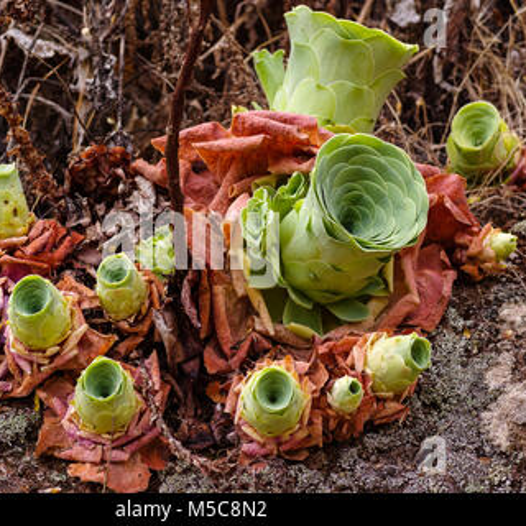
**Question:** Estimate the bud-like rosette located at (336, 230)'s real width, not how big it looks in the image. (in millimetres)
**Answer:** 75 mm, roughly.

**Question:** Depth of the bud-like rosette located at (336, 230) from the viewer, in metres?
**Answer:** I'd say 0.605 m.

